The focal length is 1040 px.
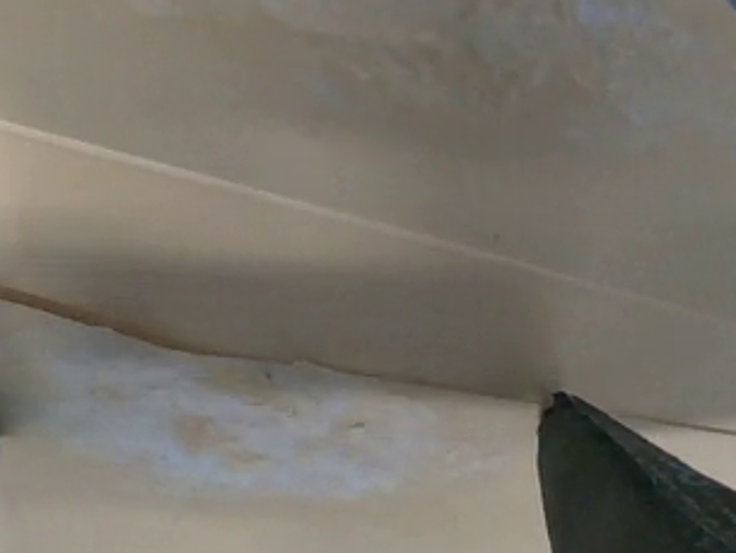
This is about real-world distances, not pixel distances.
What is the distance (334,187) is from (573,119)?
0.030m

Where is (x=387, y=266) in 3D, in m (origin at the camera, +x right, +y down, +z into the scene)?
(0.002, -0.001, 0.136)

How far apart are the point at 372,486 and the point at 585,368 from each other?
0.122 ft

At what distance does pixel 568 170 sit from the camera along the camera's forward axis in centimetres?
12.9

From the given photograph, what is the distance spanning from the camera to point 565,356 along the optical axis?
14.6 centimetres

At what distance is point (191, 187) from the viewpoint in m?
0.127

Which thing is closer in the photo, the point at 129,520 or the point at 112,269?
the point at 112,269

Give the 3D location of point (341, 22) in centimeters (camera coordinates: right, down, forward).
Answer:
(-0.3, -2.8, 11.6)

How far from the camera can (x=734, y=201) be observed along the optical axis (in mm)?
132

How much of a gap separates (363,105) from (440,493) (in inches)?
2.63

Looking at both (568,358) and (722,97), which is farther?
(568,358)

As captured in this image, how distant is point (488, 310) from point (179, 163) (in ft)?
0.149

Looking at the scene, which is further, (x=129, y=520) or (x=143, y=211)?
(x=129, y=520)

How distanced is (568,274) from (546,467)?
0.089 feet

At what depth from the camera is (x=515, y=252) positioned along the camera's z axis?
0.135 m

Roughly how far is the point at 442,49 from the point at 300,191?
0.025 metres

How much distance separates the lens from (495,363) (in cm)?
14.6

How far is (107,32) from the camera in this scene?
0.378ft

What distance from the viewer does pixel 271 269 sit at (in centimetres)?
13.5

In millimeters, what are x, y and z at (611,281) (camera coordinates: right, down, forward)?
(32, 1, 139)

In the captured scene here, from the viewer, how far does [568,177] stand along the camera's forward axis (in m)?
0.129
